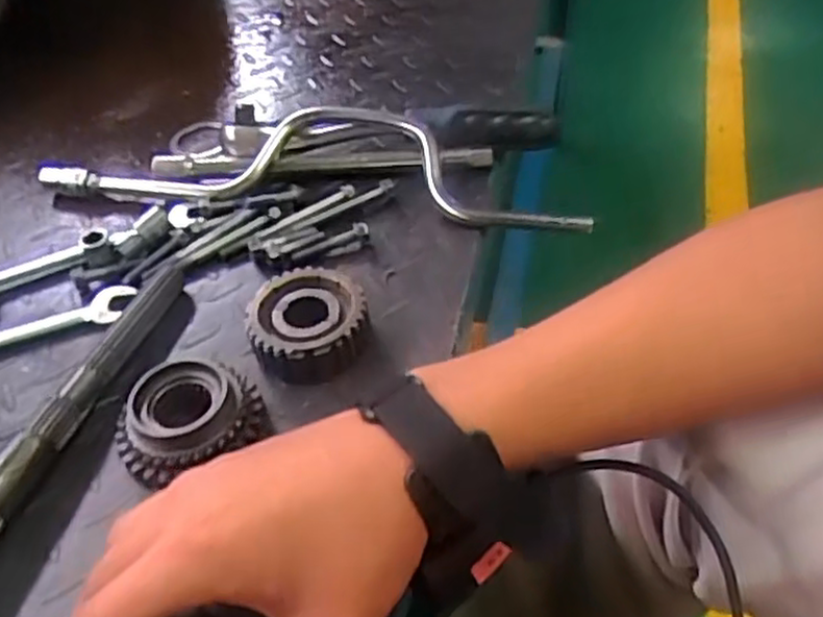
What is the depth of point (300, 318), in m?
0.438
